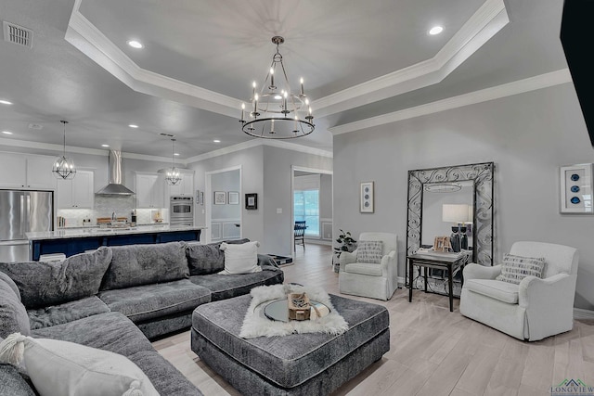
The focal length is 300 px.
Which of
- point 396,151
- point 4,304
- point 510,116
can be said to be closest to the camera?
point 4,304

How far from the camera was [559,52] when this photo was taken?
119 inches

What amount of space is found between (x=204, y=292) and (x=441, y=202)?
3.47 m

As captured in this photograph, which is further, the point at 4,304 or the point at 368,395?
the point at 368,395

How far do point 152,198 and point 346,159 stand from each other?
567 cm

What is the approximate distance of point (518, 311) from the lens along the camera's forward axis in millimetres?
2889

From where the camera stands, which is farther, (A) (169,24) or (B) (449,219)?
(B) (449,219)

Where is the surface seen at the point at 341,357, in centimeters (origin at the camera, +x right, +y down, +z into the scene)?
(30, 110, 205)

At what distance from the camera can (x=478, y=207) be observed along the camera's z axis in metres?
4.07

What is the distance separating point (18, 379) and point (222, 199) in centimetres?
890

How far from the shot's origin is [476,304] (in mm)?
3330

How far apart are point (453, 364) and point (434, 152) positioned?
9.74 feet

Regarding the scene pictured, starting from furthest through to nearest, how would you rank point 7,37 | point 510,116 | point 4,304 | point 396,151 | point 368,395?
point 396,151 > point 510,116 > point 7,37 > point 368,395 > point 4,304

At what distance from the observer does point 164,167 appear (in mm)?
8859

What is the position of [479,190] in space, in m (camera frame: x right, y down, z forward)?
(2.47, -0.10, 4.05)

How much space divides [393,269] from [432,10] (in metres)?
3.22

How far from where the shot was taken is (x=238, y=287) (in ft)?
11.4

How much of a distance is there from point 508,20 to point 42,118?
664 centimetres

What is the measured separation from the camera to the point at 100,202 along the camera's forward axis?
763 centimetres

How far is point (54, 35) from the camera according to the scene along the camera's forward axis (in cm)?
268

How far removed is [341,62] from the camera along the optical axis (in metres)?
3.57

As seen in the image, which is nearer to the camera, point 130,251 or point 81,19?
point 81,19

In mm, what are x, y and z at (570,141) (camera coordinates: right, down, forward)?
(3149, -652, 3447)
